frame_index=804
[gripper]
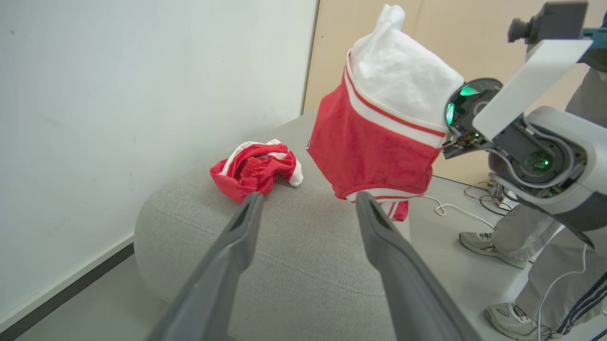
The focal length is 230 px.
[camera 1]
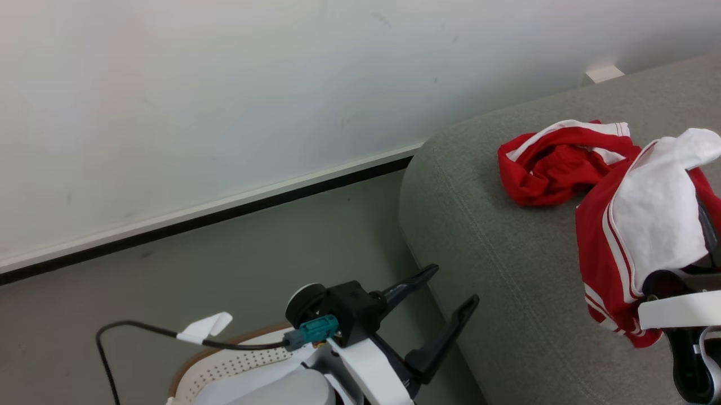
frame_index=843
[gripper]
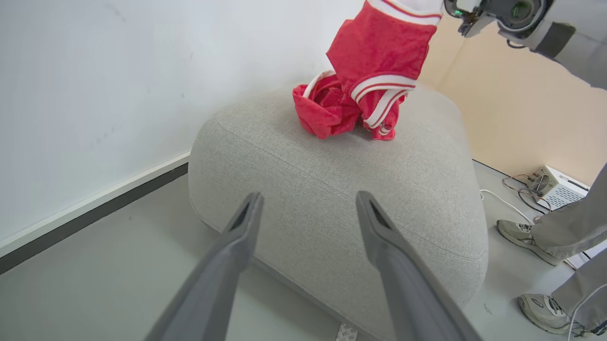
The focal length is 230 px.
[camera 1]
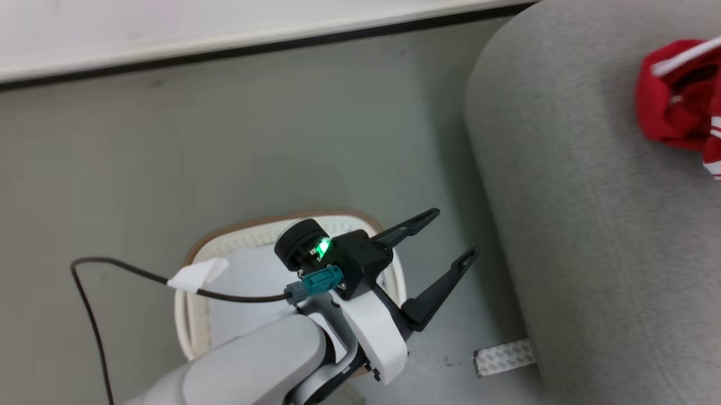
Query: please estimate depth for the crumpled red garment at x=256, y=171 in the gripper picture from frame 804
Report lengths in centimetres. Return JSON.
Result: {"value_cm": 46.0}
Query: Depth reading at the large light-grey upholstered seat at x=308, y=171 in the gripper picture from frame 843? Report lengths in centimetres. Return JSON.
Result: {"value_cm": 36.7}
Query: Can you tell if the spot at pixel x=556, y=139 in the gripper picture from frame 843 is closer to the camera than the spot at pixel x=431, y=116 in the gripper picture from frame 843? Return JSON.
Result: {"value": false}
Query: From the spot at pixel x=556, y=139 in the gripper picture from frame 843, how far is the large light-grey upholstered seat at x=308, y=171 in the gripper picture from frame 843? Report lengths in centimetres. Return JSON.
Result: {"value_cm": 174.3}
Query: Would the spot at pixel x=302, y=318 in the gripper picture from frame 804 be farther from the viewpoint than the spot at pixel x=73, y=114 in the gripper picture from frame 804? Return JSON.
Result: {"value": false}
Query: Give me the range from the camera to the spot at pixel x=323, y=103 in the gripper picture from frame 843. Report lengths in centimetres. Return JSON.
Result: {"value_cm": 40.4}
